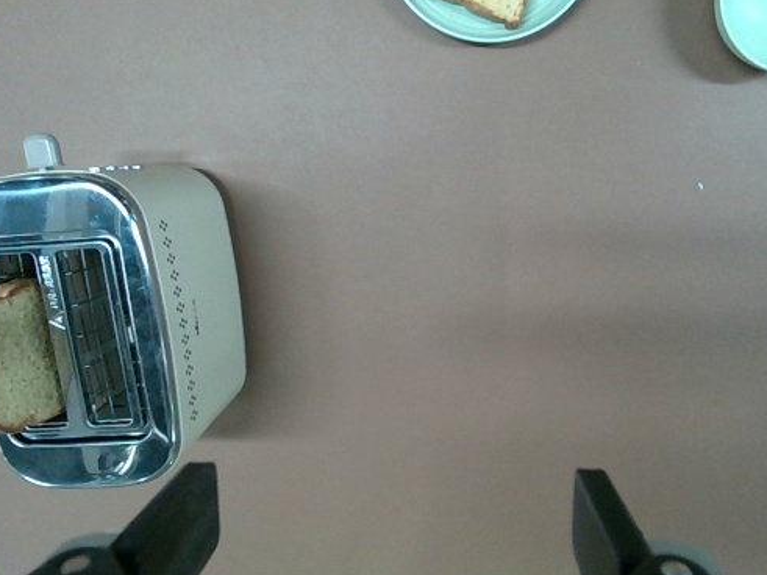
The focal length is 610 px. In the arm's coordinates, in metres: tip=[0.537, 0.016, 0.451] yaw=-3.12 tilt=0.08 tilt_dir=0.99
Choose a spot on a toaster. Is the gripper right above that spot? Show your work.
Toaster: at (125, 246)
Going straight down, the gripper lands at: (444, 264)
Error right in the picture ≈ -0.229 m
Error up in the picture ≈ 0.042 m
Picture right, in the arm's axes = (cos(yaw), sin(yaw)) = (cos(-3.12), sin(-3.12)) = (-1.000, -0.022)
Picture up, in the arm's axes = (-sin(yaw), cos(yaw)) = (0.022, -1.000)
Move = error right × picture right + error up × picture up = -0.229 × (-1.000, -0.022) + 0.042 × (0.022, -1.000) = (0.230, -0.037) m
New position = tip + move = (0.537, 0.016) + (0.230, -0.037) = (0.767, -0.021) m
Length of the move = √(0.230² + (-0.037)²) = 0.233 m
Lined up (within 0.02 m)? 0.233 ≥ 0.02, so no
